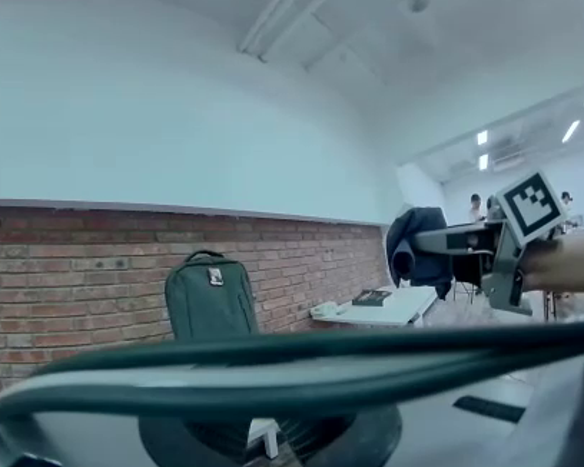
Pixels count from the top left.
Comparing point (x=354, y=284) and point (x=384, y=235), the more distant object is point (x=384, y=235).
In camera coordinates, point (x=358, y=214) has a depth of 1.8 m.
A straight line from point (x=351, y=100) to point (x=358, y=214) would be 1.6 m long.
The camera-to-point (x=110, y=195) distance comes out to 0.6 m.
